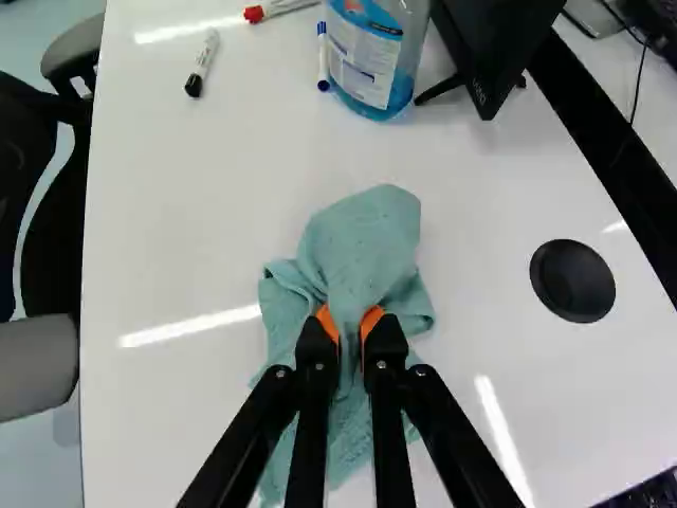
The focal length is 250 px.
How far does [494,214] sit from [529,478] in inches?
9.80

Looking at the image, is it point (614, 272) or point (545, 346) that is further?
point (614, 272)

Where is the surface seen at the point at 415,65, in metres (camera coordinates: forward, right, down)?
(0.268, 0.072, -0.213)

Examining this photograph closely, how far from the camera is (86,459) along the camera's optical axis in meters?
0.197

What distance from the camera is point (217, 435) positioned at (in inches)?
8.28

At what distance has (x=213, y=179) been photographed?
28.9cm

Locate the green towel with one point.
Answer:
[365, 238]

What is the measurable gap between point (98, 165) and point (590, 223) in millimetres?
566

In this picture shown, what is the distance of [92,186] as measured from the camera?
0.909 feet

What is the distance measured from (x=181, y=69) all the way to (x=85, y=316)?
0.332m

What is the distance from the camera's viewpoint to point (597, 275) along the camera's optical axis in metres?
0.259

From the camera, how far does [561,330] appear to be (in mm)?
244

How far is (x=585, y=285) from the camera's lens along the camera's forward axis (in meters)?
0.256

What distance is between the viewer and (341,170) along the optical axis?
297 mm

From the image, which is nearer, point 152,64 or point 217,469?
point 217,469

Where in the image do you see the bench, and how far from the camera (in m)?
(191, 255), 0.260 m

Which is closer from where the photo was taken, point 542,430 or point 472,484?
point 472,484

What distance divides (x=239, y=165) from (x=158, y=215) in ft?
0.339

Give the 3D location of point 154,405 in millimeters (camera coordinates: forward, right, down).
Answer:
(215, -166, 122)
